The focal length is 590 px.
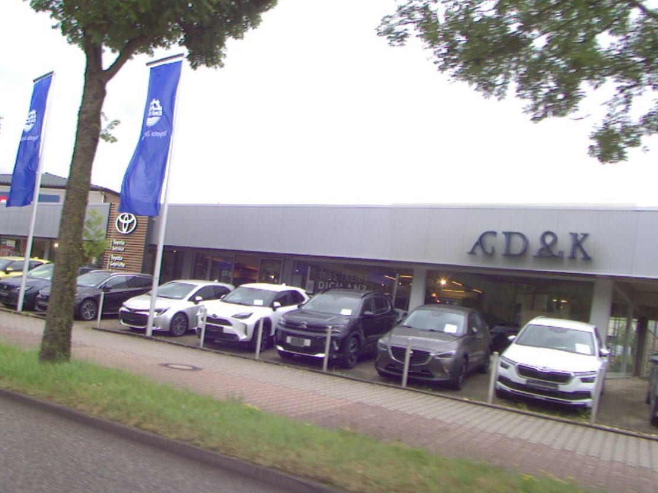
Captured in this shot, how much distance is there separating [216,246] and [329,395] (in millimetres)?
12160

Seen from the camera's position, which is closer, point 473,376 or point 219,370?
point 219,370

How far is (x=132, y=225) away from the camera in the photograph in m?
22.7

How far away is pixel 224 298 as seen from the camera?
15223mm

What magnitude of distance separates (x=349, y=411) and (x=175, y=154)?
9.14 metres

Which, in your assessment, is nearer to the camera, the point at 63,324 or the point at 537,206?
the point at 63,324

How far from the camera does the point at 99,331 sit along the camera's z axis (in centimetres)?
1443

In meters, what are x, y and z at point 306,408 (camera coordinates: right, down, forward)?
(-0.32, 2.14, 7.90)

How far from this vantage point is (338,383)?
35.5ft

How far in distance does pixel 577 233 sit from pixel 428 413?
25.1ft

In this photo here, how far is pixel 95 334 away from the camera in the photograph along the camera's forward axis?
13.6m

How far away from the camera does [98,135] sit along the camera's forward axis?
7.45 metres

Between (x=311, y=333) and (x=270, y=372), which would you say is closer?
(x=270, y=372)

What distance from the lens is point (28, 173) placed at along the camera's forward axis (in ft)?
56.2

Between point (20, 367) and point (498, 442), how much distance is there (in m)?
6.05

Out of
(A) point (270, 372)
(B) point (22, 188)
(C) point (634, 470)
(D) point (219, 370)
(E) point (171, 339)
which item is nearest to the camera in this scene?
(C) point (634, 470)

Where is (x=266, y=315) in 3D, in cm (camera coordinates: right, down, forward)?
(-156, 164, 1429)

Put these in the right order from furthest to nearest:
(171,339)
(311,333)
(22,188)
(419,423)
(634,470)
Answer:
(22,188), (171,339), (311,333), (419,423), (634,470)

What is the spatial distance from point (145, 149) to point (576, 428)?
38.1 ft

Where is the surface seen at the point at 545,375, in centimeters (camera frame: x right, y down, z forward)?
(379, 219, 1057)

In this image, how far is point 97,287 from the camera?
1722 cm

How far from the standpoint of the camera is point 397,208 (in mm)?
17248

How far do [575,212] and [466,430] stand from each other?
8531mm
